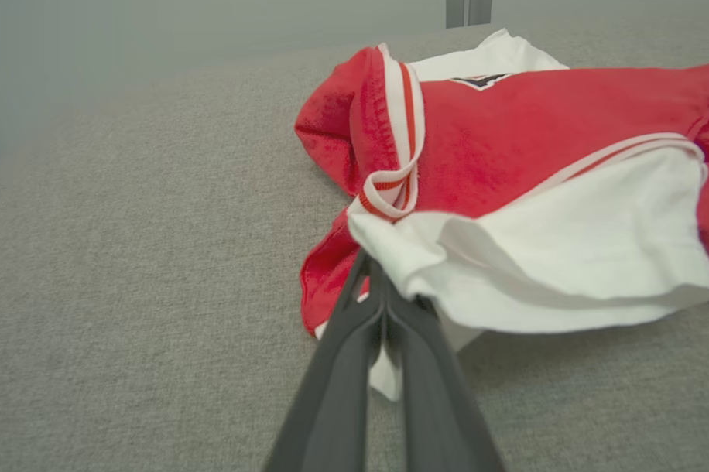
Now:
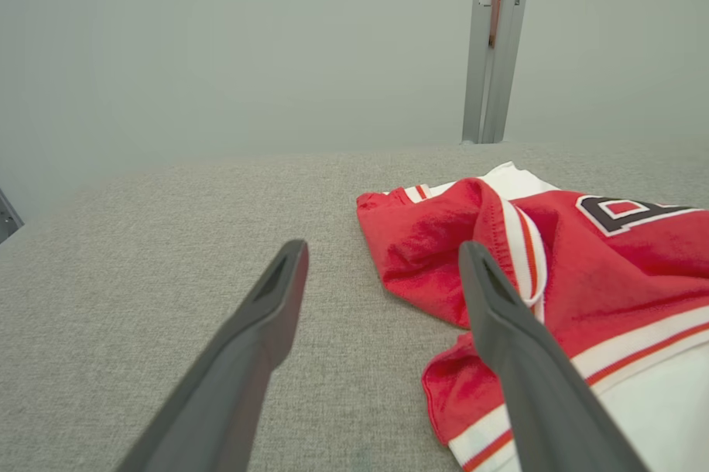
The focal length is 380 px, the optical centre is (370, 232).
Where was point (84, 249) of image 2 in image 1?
[64, 161]
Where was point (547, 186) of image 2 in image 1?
[533, 44]
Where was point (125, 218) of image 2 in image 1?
[100, 129]
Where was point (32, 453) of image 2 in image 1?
[40, 330]
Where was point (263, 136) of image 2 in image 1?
[236, 56]
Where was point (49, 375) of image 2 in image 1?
[46, 266]
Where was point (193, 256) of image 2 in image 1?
[173, 151]
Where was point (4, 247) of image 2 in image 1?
out of view
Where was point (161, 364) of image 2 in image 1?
[155, 241]
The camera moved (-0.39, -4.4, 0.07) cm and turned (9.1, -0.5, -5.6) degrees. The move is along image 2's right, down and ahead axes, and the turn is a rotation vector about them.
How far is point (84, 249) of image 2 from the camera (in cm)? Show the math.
Same point in image 1: (64, 161)
Lens distortion: too large to triangulate
Depth by eye: about 28.7 cm
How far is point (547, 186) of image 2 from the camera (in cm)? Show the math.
Same point in image 1: (533, 44)
Lens distortion: small
Without the rotation = (533, 44) rotated by (-9.1, 0.5, 5.6) degrees = (541, 129)
Shift in y = 129 - 186 = -57 px
Pixels from centre = 129 - 232 = -103 px
Depth = (focal length * move down - pixels from centre * move ahead) / shift = (380 * (-4.4) - (-103) * 0.07) / (-57) = (-1672 - (-7.21)) / (-57) = -1664.79 / (-57) = 29.2 cm
